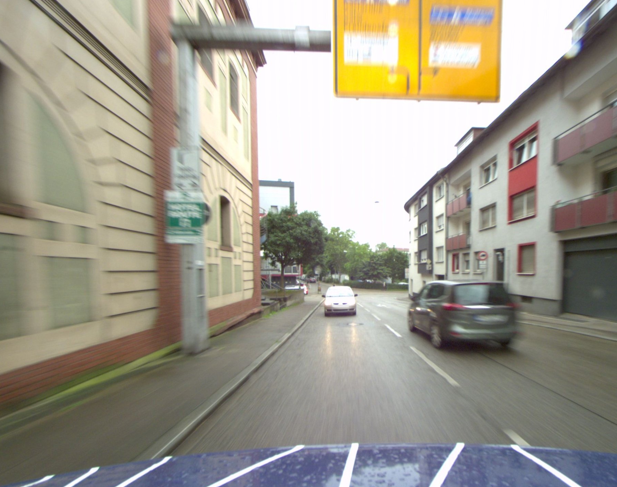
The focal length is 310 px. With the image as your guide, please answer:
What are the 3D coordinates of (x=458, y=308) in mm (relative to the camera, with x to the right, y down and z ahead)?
(2956, 1257, 5629)

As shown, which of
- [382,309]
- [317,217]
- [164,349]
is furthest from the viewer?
[317,217]

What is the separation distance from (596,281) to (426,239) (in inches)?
786

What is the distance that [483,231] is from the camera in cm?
1846

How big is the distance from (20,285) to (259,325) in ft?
28.9

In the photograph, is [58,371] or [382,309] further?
[382,309]

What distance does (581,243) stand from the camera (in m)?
10.7

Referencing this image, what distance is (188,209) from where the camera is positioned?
6.87m

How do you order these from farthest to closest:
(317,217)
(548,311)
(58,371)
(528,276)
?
(317,217), (528,276), (548,311), (58,371)

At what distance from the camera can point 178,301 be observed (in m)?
6.96

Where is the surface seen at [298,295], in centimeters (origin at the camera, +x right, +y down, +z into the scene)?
(-72, 454, 2664)

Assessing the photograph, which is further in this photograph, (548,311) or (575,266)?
(548,311)

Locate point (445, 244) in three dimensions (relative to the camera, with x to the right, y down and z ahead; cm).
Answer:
(1177, 4, 2549)

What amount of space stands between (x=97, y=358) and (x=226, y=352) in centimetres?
301

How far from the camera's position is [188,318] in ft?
22.0

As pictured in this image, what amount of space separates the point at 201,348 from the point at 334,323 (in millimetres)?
7273

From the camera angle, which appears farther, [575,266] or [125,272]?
[575,266]

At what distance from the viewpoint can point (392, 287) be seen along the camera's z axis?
7064cm

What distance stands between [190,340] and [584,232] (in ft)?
44.8

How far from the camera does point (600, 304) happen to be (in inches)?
380

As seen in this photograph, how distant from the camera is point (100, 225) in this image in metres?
5.51

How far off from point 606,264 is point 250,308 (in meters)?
13.4

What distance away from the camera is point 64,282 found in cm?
476
